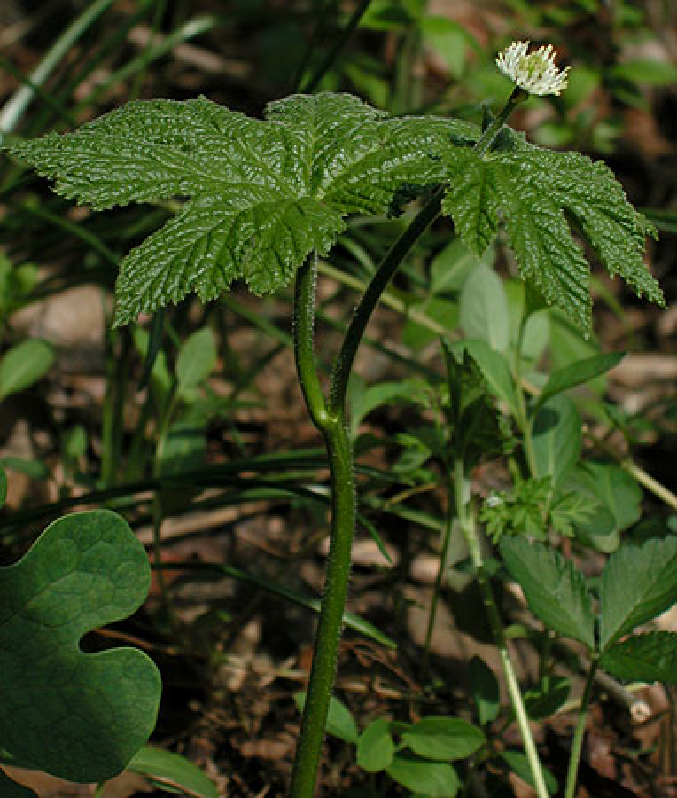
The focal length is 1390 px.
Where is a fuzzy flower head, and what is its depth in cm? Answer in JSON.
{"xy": [532, 68], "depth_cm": 27.7}
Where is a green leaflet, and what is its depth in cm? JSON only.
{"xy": [238, 183], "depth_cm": 29.0}
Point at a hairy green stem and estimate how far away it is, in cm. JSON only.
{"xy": [376, 297], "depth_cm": 29.1}
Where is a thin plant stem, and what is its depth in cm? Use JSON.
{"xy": [344, 477], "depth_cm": 30.1}
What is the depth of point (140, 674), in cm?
29.7
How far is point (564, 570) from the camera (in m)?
0.336
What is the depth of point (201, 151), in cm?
29.6
